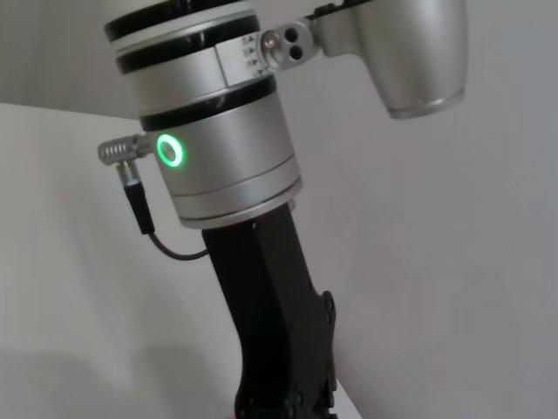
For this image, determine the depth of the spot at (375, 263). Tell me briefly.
0.528 m, roughly.
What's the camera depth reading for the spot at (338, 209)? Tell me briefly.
Roughly 0.558 m.
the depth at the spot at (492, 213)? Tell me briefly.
About 0.443 m from the camera.
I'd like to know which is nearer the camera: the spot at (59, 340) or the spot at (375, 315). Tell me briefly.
Looks like the spot at (59, 340).
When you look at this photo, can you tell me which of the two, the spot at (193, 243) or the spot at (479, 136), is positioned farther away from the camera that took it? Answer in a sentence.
The spot at (193, 243) is further away.
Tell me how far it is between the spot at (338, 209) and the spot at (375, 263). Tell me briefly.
Approximately 0.070 m.
